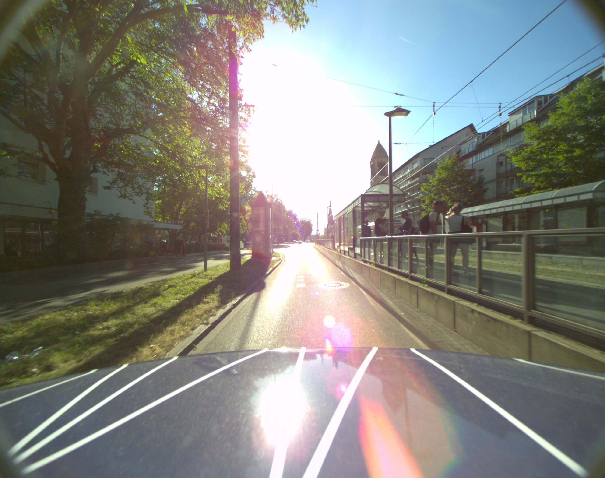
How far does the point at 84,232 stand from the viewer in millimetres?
9017

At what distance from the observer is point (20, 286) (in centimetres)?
638

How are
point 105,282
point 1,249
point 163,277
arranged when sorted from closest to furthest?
1. point 105,282
2. point 163,277
3. point 1,249

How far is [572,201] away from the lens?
9.04 meters

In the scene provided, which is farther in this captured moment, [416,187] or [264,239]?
[416,187]

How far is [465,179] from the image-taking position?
102ft

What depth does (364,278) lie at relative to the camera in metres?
7.53

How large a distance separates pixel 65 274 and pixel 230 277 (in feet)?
18.7

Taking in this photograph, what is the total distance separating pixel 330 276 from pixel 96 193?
62.1 feet

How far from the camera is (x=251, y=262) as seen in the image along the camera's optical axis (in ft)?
45.6

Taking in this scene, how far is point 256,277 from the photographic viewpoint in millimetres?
8967

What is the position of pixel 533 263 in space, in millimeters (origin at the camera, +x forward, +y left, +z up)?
(2043, -2209, -210)

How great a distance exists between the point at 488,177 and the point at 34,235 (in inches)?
2062

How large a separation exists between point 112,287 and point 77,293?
74 cm

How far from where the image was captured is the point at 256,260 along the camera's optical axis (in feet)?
49.0

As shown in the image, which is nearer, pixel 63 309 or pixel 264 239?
pixel 63 309

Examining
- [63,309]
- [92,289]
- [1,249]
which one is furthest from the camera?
[1,249]

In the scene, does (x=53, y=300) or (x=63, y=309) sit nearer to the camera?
(x=63, y=309)

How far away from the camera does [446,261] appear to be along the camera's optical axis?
3.28m

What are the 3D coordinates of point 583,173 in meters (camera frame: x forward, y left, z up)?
(19.60, -25.81, 6.20)

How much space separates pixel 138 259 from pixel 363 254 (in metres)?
11.9

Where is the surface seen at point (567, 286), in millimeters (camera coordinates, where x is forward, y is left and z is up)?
(5420, -6723, -1151)

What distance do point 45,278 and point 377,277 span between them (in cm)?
1079
